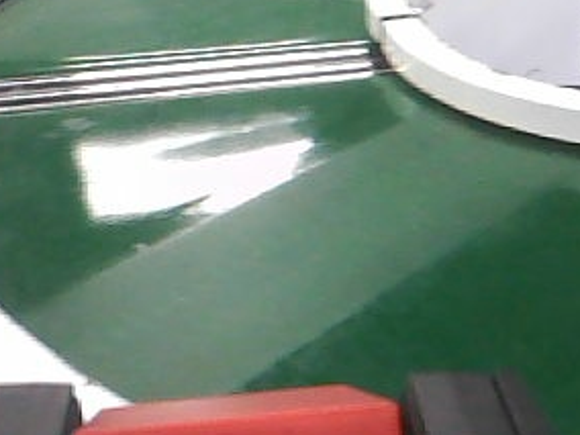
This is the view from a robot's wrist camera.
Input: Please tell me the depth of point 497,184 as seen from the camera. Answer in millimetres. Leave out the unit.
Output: 838
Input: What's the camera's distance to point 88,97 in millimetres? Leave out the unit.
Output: 1036
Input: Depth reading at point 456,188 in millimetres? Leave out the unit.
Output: 837
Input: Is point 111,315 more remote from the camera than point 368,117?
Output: no
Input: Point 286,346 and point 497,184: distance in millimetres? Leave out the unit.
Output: 270
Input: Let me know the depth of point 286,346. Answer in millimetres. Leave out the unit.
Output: 662
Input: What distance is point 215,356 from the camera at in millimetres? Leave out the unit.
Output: 653
